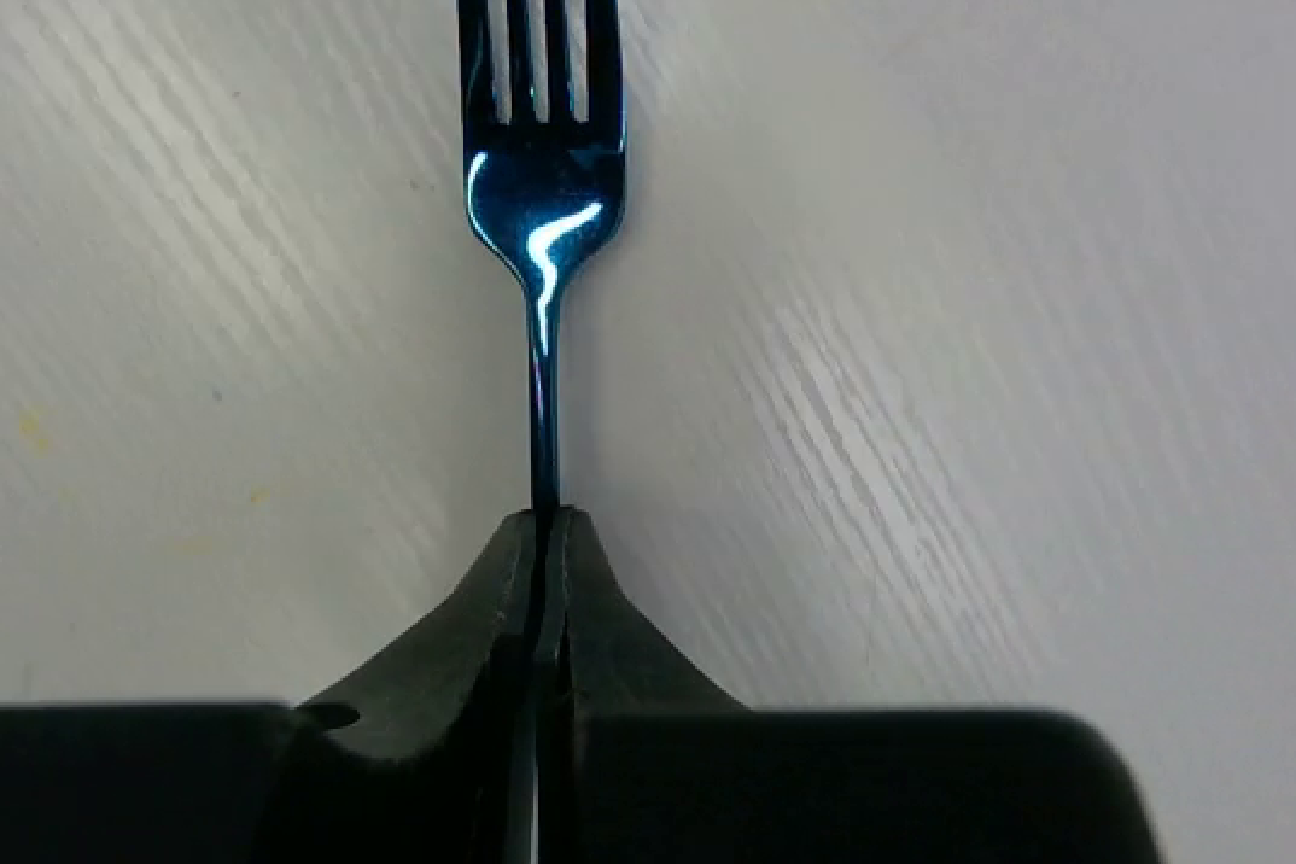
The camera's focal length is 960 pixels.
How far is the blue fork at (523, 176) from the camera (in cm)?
13.9
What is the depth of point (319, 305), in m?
0.152
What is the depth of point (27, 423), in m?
0.158
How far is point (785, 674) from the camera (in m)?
0.167
